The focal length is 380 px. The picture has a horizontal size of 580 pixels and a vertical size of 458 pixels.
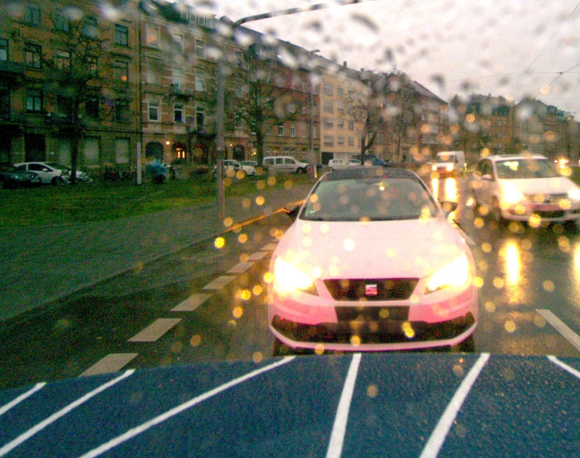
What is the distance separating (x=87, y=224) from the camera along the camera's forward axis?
1083 centimetres

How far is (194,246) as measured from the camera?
338 inches

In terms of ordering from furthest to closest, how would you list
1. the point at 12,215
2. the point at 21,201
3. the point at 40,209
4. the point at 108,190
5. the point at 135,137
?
the point at 135,137 → the point at 108,190 → the point at 21,201 → the point at 40,209 → the point at 12,215

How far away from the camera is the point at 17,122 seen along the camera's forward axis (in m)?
31.1

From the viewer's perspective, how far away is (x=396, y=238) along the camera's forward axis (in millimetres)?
3582

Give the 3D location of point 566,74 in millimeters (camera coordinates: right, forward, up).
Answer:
(13447, 15353, 7334)

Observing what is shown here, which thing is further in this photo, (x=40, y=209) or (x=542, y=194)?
(x=40, y=209)

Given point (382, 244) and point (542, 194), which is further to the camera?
point (542, 194)

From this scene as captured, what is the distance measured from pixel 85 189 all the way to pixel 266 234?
50.0 feet

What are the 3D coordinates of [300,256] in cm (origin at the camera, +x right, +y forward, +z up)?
(13, 341, -22)

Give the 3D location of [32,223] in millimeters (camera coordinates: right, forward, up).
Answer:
(-6439, 11302, 276)

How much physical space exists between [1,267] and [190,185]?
16.8 meters

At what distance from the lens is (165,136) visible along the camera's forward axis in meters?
40.0

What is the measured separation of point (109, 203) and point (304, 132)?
41840 millimetres

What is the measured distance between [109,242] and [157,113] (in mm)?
36148

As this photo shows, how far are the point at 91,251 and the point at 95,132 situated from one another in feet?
104

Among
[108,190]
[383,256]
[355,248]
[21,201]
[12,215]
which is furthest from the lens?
[108,190]

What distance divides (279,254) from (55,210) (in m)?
12.4

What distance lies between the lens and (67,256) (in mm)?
7704

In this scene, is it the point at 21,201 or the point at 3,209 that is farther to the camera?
the point at 21,201

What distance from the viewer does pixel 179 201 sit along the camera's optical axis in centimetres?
1618

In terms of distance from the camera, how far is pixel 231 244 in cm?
855

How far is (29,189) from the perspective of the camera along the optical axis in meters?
22.5
